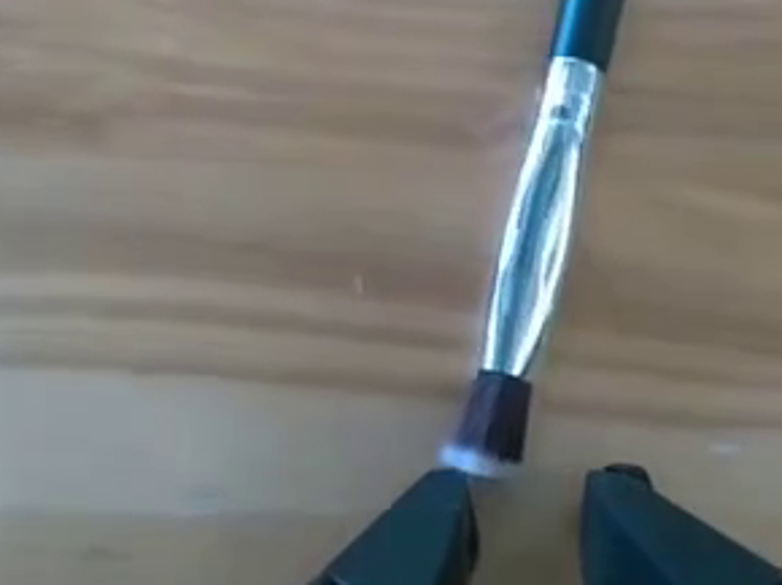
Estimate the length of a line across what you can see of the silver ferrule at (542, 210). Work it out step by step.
True size ~ 4.1 cm
Edges: (508, 372), (575, 61)
Size in pixels = sqrt((575 - 508)**2 + (372 - 61)**2) = 318 px
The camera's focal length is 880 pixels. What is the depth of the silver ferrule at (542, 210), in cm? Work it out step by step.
Depth = focal length * true size / size in pixels = 880 * 4.1 / 318 = 11.3 cm
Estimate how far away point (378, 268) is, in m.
0.110
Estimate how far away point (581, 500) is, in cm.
11.0
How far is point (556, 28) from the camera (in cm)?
11.4
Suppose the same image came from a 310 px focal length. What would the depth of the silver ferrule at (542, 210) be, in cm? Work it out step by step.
Depth = focal length * true size / size in pixels = 310 * 4.1 / 318 = 4.0 cm
